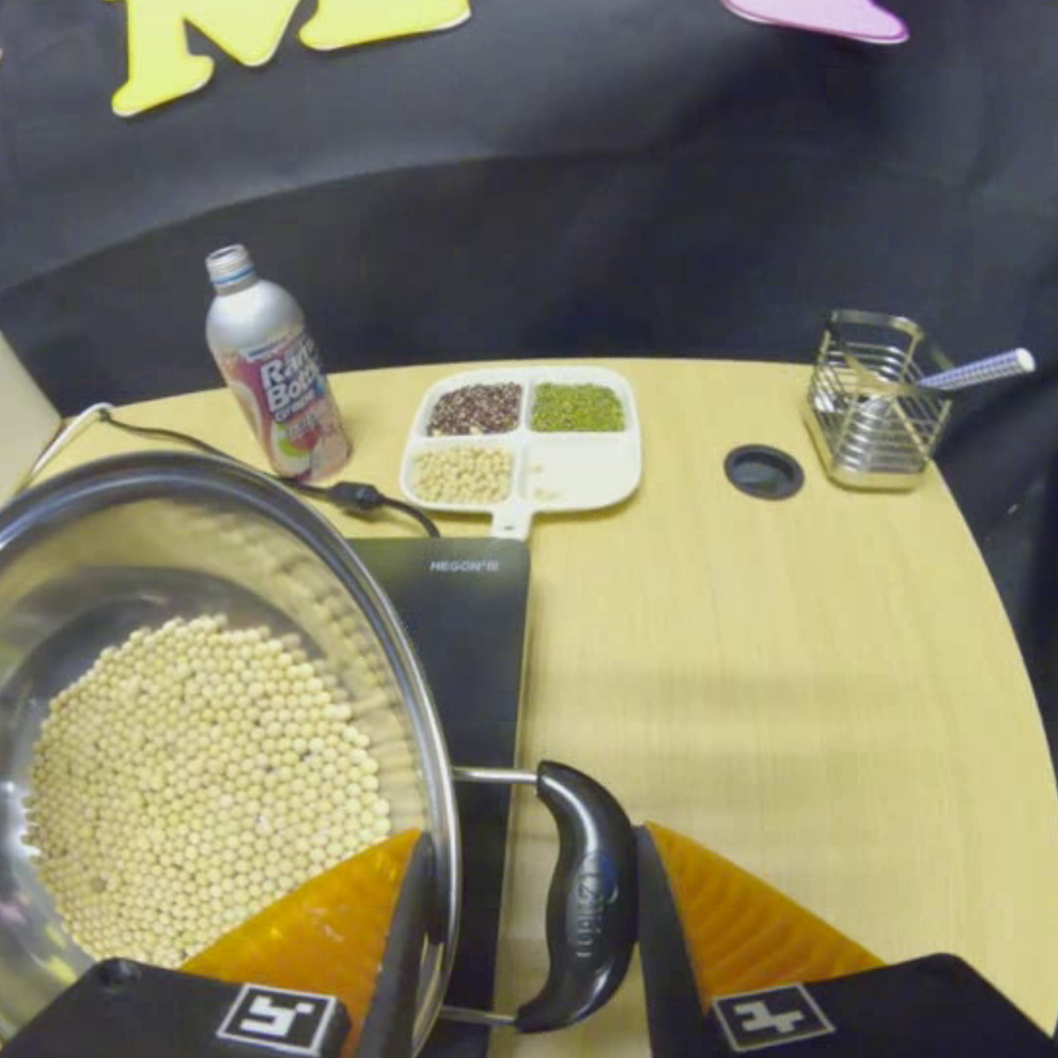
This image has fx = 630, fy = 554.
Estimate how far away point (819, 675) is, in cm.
29.1
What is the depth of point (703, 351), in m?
0.570
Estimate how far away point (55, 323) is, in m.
0.512
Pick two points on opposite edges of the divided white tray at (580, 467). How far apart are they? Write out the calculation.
Actual span: about 16.1 cm
Edges: (405, 452), (640, 452)
Apparent span = 640 - 405 = 235 px
